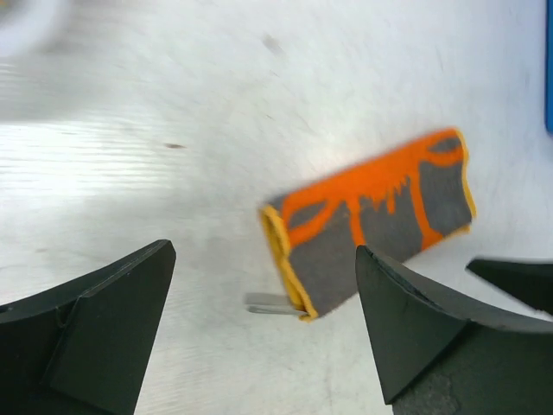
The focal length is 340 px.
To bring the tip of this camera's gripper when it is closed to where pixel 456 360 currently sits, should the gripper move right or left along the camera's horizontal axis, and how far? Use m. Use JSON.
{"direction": "right", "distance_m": 0.041}

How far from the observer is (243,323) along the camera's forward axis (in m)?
0.314

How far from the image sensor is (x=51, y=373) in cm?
7.1

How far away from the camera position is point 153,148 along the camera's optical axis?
0.894 ft

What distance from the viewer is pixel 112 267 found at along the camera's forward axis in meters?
0.108

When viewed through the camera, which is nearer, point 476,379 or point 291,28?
point 476,379

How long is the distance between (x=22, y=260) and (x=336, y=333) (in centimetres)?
28.8

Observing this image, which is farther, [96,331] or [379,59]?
[379,59]

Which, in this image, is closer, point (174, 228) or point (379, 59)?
point (174, 228)

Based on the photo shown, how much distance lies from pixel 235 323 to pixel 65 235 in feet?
0.520

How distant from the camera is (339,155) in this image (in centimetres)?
34.6

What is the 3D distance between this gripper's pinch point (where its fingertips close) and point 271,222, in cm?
15.8

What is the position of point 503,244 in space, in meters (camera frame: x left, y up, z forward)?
(-0.316, -0.045, 0.465)

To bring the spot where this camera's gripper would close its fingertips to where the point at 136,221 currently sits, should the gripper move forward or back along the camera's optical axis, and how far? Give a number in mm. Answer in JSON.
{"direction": "forward", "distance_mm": 122}

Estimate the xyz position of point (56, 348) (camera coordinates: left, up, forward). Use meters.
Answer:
(0.047, -0.030, 0.073)

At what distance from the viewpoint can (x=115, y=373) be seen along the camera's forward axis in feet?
0.323

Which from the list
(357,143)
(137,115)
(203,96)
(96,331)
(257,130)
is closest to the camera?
(96,331)

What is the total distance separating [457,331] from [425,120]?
37.7cm

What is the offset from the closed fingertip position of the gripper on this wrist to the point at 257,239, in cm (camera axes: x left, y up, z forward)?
(1.1, -0.8, 16.5)

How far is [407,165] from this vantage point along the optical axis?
36.5 centimetres

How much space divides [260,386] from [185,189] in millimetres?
200

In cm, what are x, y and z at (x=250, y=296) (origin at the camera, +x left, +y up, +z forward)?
(2.3, -7.9, 31.5)

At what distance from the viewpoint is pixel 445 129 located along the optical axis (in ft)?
1.330

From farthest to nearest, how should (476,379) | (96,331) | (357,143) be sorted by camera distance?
(357,143) > (96,331) > (476,379)

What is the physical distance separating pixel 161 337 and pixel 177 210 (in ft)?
0.353

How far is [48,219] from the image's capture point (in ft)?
0.807

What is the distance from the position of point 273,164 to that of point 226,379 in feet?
0.663
